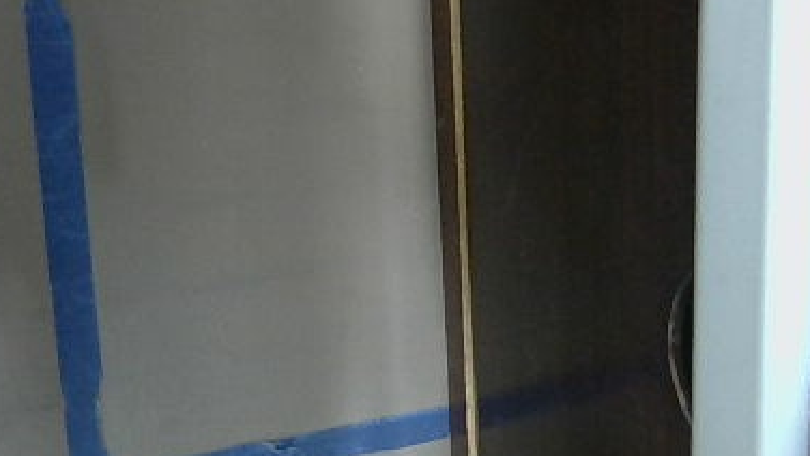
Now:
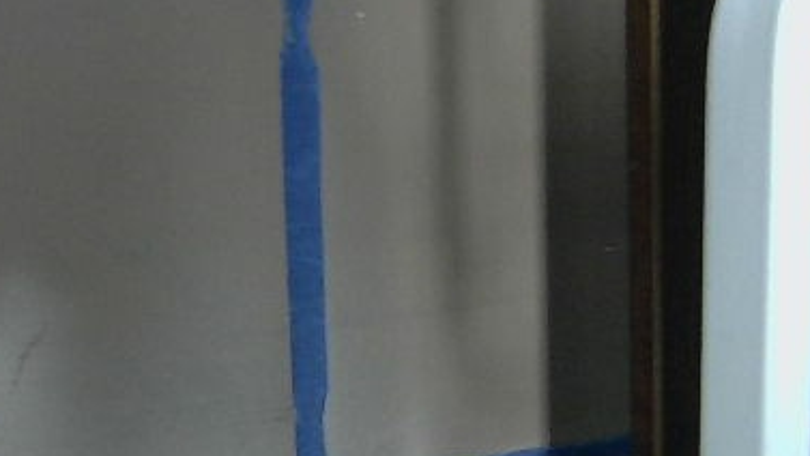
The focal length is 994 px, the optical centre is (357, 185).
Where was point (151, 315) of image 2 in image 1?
out of view
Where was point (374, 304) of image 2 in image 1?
[151, 279]
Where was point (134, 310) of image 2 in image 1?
out of view
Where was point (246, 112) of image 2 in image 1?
out of view
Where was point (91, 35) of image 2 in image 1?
out of view
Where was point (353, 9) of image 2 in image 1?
out of view
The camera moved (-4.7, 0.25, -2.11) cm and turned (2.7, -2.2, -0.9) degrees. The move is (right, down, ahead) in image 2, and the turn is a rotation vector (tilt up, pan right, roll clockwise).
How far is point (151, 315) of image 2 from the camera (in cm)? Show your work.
Same point in image 1: out of view, so can't triangulate
Estimated depth ≈ 25.0 cm
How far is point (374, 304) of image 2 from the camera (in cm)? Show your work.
Same point in image 1: (151, 279)
Lens distortion: small
Corrected for the turn = (151, 279) rotated by (-2.7, 2.2, 0.9) degrees = (188, 323)
Parallax in x = 188 − 374 = -186 px
Pixels from centre = 188 − 357 = -169 px
Depth = (focal length × move right − pixels from centre × move ahead) / parallax = (994 × (-4.7) − (-169) × (-2.11)) / (-186) = (-4671.8 − 356.59) / (-186) = -5028.39 / (-186) = 27.0 cm
